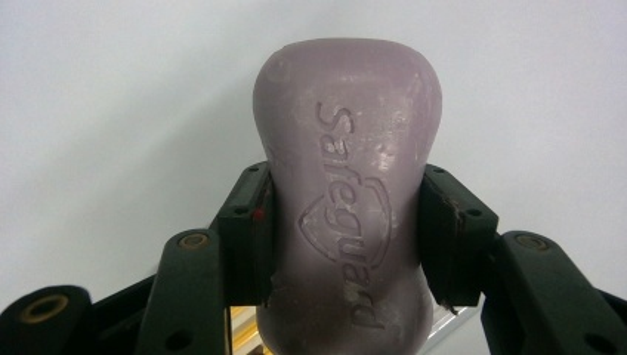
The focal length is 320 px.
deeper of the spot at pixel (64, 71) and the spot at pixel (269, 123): spot at pixel (64, 71)
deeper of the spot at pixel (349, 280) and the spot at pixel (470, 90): spot at pixel (470, 90)
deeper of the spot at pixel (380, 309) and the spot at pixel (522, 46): spot at pixel (522, 46)
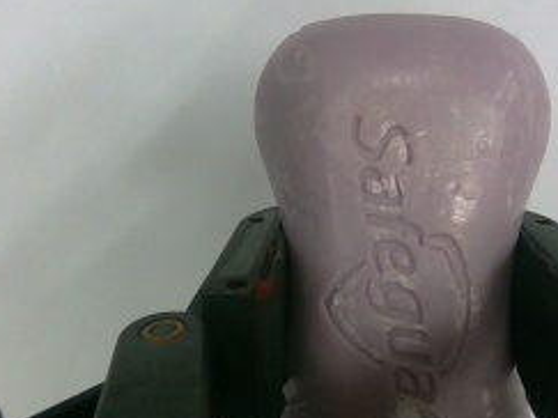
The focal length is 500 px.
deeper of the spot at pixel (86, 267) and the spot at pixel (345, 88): spot at pixel (86, 267)
